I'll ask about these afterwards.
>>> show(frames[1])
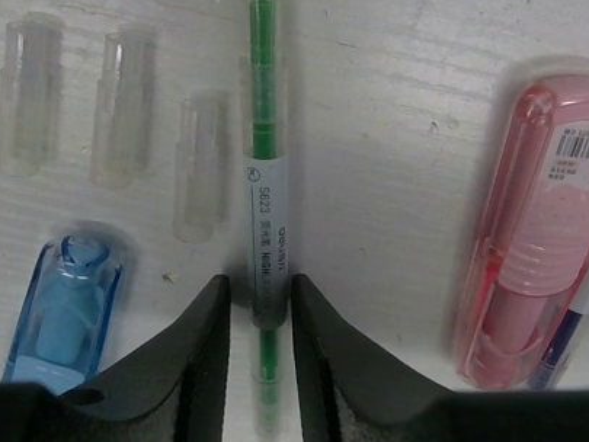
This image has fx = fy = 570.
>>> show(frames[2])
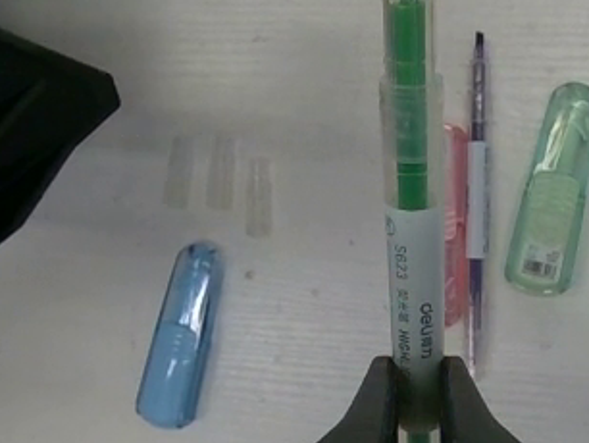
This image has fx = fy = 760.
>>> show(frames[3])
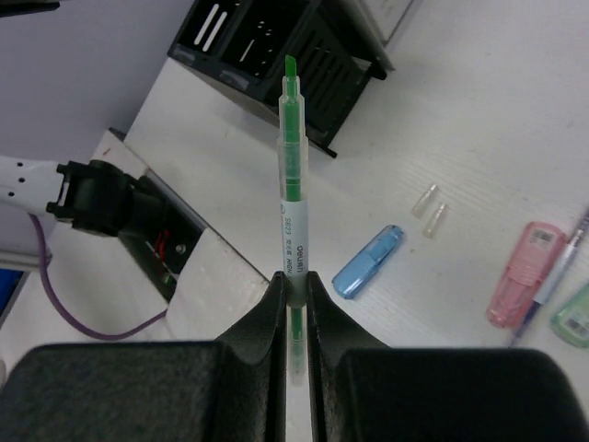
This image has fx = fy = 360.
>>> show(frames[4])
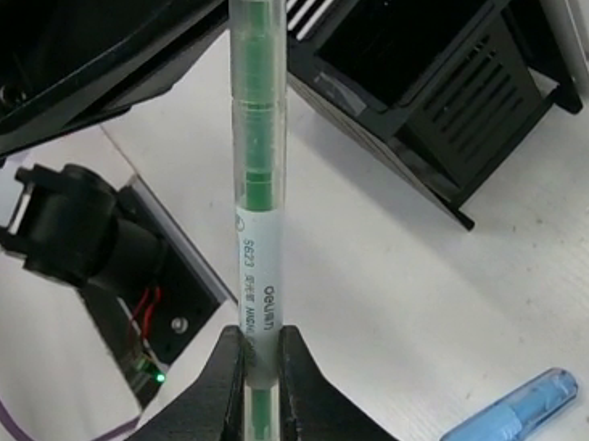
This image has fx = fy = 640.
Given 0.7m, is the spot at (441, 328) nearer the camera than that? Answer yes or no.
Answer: Yes
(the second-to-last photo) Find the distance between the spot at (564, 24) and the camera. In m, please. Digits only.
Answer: 0.306
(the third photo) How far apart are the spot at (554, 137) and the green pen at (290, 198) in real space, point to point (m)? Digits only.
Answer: 0.275
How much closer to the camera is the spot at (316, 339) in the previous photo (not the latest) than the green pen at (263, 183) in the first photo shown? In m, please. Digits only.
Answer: 0.049
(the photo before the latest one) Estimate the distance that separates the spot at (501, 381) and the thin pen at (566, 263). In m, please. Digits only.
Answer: 0.296
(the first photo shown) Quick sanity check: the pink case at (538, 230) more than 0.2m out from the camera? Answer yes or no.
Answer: No
